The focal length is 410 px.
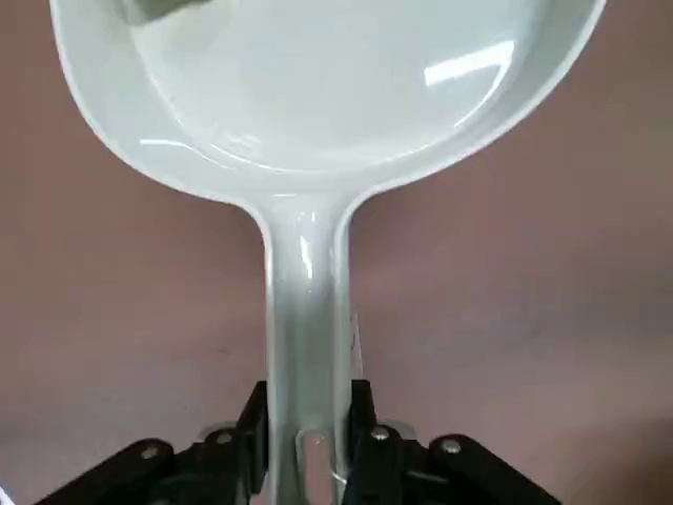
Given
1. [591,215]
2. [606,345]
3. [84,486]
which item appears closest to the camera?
[84,486]

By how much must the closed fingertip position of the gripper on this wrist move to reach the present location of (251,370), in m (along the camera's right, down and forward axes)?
(-0.095, 0.086, 0.334)

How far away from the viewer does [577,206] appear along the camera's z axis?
1.360 ft

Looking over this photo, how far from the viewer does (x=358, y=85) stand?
0.201m

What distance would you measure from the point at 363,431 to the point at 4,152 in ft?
1.490

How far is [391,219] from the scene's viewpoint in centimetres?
41.9

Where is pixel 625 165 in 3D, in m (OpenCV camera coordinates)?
(0.284, -0.088, 0.399)

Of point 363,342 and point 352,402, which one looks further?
point 363,342

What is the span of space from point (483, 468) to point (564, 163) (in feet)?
1.263

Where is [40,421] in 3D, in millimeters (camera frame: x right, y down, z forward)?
(-381, 214, 518)

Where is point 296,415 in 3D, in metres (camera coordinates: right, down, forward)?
(-0.015, 0.056, 0.141)

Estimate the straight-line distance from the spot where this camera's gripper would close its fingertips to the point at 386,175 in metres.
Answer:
0.093

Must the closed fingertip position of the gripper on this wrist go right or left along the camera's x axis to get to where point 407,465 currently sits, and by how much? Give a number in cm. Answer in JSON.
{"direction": "right", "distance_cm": 2.6}

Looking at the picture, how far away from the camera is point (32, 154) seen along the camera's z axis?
0.390 metres

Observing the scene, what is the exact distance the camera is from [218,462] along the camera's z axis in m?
0.097

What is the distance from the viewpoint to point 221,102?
0.209 meters

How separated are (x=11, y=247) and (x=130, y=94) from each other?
34.9cm

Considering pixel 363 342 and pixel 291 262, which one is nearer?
pixel 291 262

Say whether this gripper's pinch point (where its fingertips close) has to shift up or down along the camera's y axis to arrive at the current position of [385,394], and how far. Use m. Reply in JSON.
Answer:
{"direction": "down", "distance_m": 0.119}

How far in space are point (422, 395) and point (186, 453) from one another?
443mm

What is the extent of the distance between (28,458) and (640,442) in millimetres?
815

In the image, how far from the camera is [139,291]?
0.448m

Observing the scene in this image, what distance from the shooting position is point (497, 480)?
0.290 feet

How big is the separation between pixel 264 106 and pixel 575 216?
355 mm

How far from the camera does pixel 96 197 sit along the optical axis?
40.7cm

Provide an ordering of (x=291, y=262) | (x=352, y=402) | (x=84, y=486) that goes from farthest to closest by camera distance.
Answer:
(x=291, y=262)
(x=352, y=402)
(x=84, y=486)

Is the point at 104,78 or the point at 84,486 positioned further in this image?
the point at 104,78
